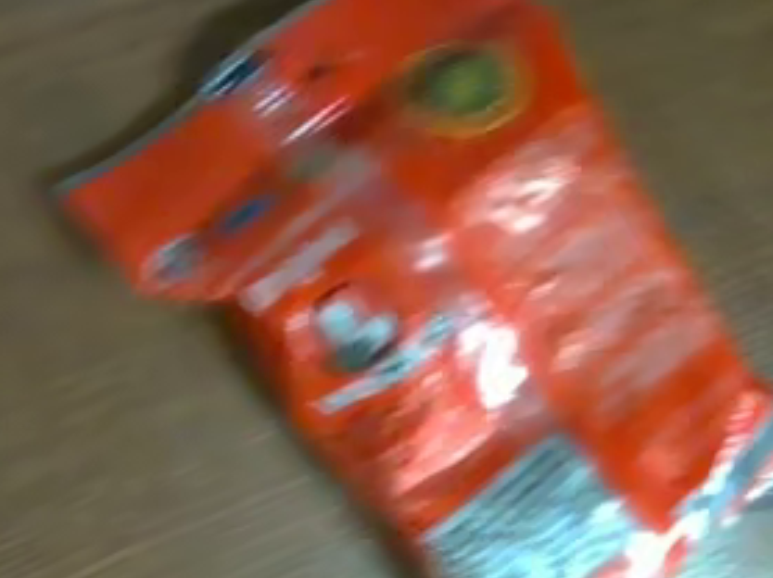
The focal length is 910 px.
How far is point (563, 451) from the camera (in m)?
0.21
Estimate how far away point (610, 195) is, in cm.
21.2
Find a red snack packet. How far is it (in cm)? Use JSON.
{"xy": [385, 198], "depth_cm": 18.9}
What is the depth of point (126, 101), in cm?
19.5
